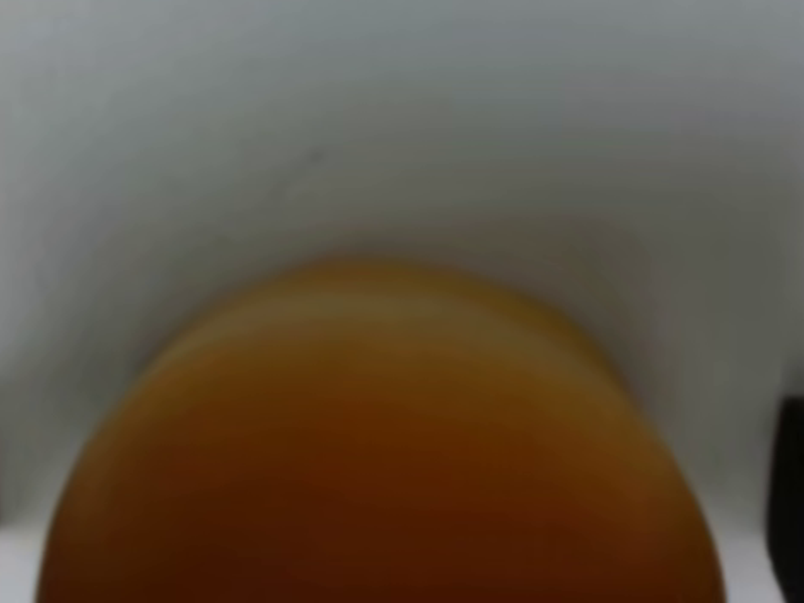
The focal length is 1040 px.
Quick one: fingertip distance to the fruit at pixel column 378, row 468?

roughly 32 mm

